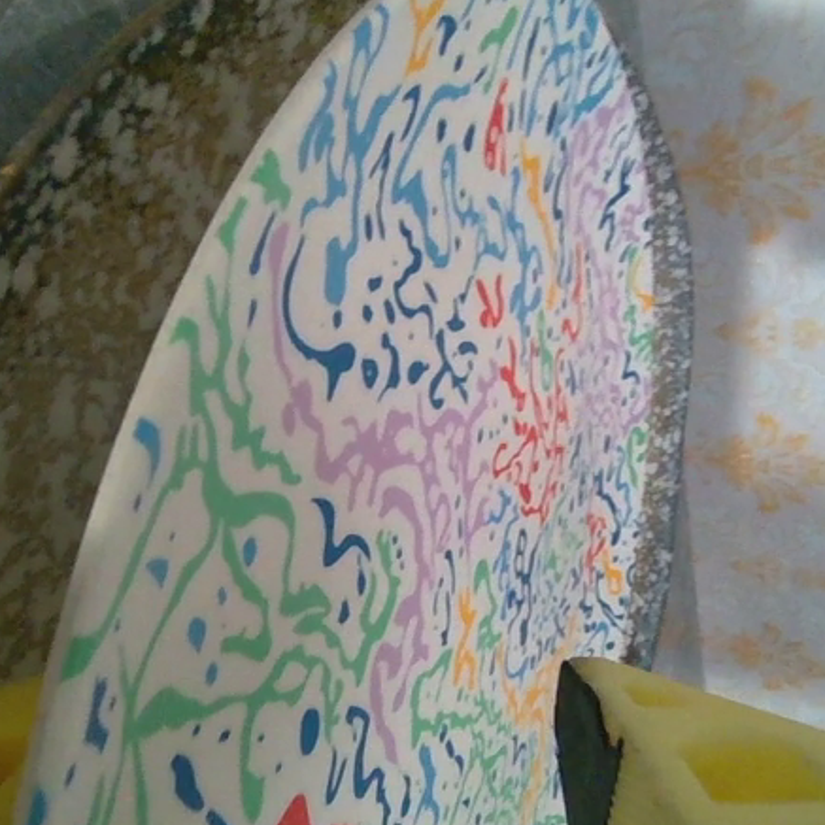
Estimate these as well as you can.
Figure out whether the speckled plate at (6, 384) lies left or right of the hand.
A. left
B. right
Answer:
A. left
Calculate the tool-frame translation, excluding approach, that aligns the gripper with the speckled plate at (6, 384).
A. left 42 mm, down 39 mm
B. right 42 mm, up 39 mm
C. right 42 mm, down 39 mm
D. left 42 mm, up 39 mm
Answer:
D. left 42 mm, up 39 mm
